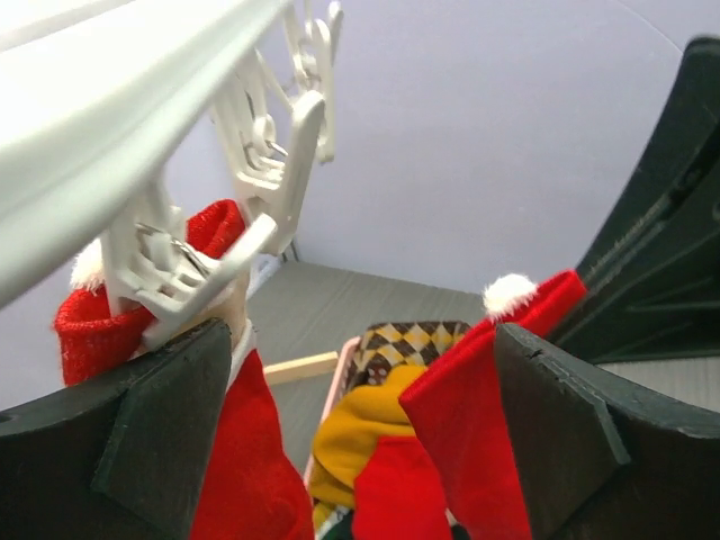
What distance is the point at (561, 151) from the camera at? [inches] Roughly 22.7 inches
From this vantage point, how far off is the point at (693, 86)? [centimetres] Roughly 15.5 centimetres
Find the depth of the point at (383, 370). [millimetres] Roughly 471 millimetres
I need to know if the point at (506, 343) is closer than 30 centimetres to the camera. Yes
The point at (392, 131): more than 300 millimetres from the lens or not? Yes
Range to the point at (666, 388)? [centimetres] Roughly 53.0 centimetres
